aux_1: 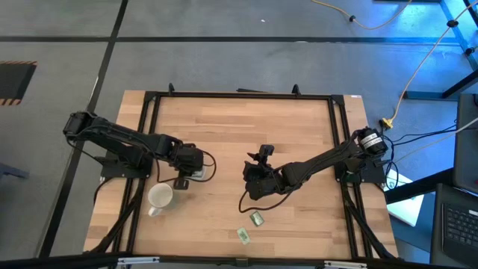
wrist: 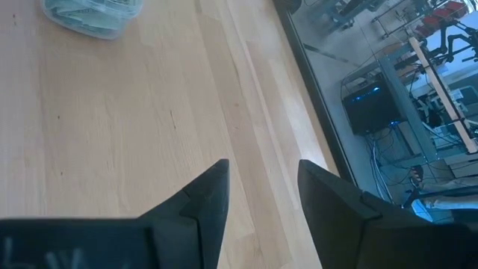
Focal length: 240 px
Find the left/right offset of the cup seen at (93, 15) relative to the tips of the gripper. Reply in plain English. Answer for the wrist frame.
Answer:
Approximately 141 mm left.
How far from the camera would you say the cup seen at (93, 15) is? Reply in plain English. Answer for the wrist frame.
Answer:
Depth: 216 mm.
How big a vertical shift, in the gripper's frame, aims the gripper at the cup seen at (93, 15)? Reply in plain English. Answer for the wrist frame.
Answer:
Approximately 79 mm up.
